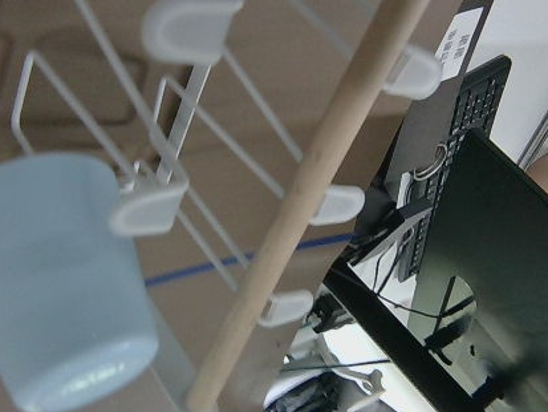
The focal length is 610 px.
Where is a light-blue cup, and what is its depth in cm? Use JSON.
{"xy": [51, 285], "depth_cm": 22.6}
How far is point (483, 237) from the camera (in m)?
0.63
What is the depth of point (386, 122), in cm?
55.8
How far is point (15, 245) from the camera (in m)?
0.23
